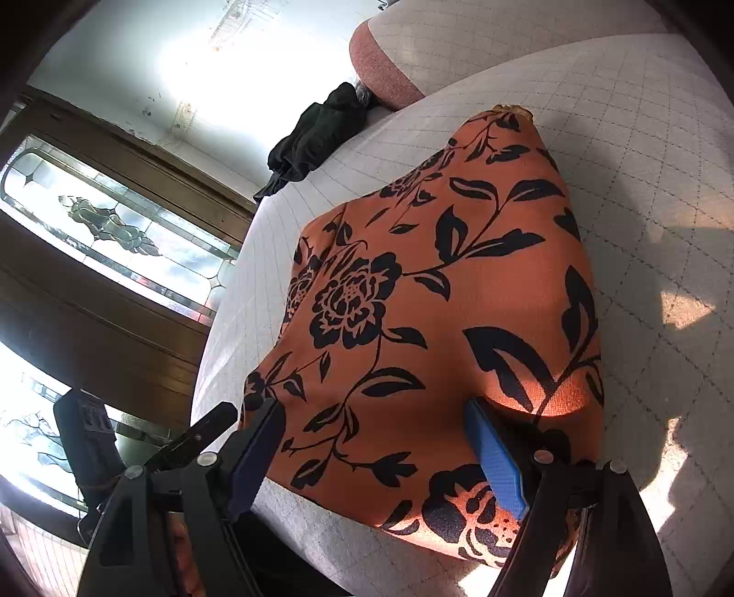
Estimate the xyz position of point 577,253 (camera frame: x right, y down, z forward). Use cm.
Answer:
(8.7, -2.9, 9.4)

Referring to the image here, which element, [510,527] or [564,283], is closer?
[510,527]

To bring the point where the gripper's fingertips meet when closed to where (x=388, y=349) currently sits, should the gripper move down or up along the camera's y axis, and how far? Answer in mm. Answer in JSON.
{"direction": "up", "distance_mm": 23}

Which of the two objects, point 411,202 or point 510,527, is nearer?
point 510,527

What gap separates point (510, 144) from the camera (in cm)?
13.3

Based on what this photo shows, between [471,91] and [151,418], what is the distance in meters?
1.223

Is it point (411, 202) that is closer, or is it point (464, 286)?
point (464, 286)

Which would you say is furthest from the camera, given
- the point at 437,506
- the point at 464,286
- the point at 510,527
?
the point at 464,286

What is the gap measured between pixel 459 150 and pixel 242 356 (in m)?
0.382

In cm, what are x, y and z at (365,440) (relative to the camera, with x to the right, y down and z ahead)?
(-0.3, 5.5, 12.5)

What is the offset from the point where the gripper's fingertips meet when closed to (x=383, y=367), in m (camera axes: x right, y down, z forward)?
(0.005, -0.014, 0.008)

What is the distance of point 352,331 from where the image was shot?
0.168m

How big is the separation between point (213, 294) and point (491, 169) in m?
1.103

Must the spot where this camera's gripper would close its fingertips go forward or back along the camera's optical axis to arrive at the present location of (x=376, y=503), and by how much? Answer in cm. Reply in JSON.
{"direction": "back", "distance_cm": 2.4}

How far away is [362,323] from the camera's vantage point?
165 millimetres

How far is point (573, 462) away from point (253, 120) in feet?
3.909

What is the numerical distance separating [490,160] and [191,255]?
1.116 metres

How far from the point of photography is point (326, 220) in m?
0.255

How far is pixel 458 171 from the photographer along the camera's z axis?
159 mm

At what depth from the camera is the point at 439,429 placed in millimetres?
107

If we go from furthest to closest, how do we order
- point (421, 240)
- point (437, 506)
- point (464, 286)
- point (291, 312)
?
point (291, 312) → point (421, 240) → point (464, 286) → point (437, 506)

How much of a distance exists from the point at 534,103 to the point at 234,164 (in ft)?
3.980

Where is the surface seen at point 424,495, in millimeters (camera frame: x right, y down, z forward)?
(21, 69, 96)

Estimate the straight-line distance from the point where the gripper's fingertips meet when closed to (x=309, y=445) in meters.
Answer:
0.051

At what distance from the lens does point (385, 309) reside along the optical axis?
15.6 cm

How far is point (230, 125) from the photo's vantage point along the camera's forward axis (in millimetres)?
800

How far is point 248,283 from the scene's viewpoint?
1.750ft
